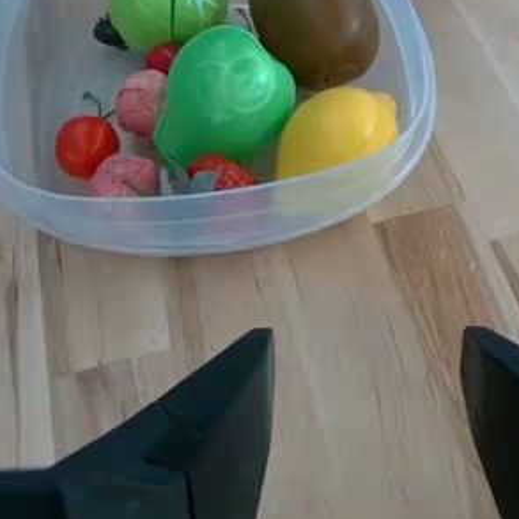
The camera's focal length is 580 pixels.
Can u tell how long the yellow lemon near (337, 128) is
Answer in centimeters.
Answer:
4.5
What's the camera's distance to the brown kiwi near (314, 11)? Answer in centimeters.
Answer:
22.7
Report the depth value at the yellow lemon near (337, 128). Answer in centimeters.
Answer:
20.7
